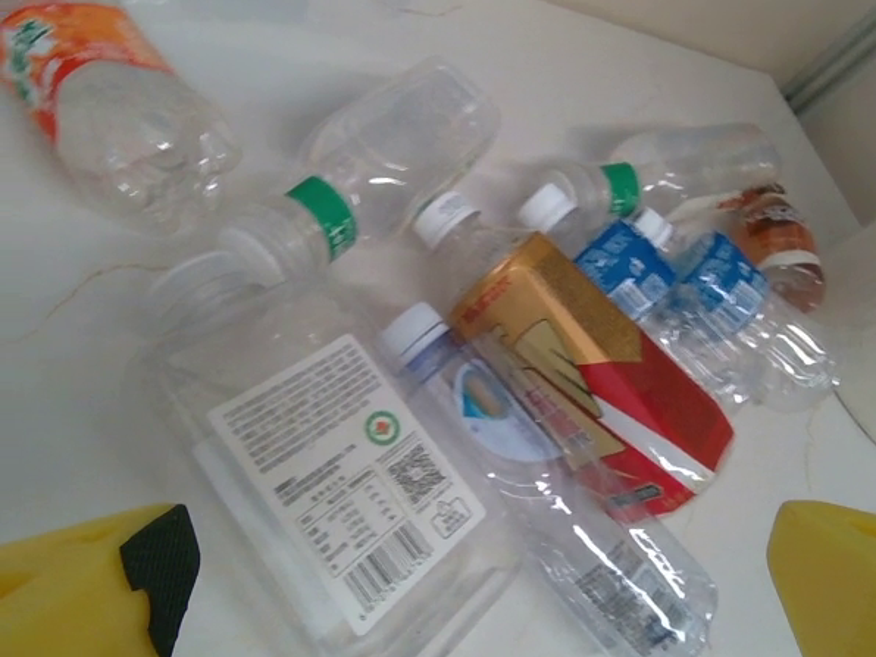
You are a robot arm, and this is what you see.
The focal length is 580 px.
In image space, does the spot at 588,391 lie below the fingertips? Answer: no
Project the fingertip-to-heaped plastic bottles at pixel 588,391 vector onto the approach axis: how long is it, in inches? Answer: 6 inches
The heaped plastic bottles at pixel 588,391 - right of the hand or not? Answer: yes
